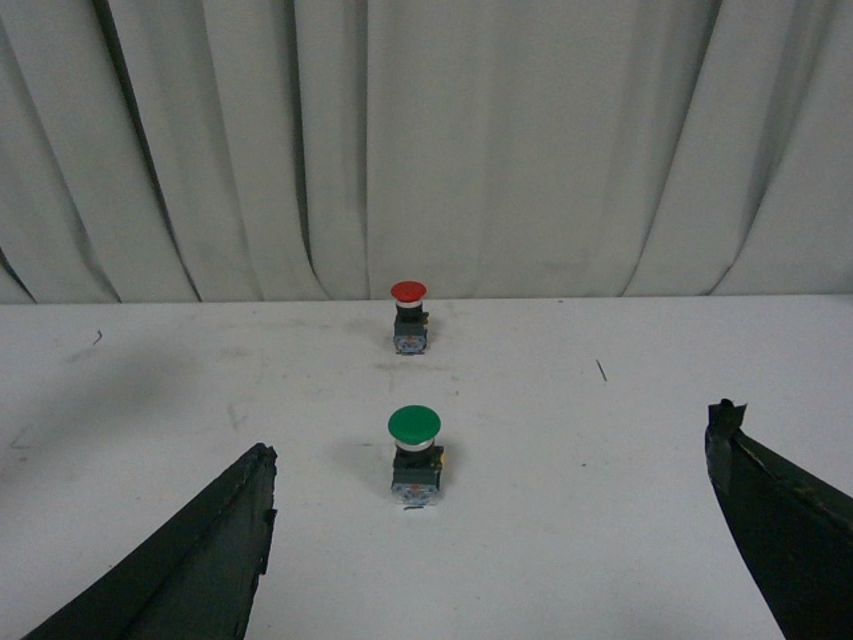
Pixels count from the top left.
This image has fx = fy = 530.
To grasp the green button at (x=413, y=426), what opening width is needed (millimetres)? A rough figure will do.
38

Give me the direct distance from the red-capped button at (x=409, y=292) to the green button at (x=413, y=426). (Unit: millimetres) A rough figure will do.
211

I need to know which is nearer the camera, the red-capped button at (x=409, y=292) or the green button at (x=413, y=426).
green button

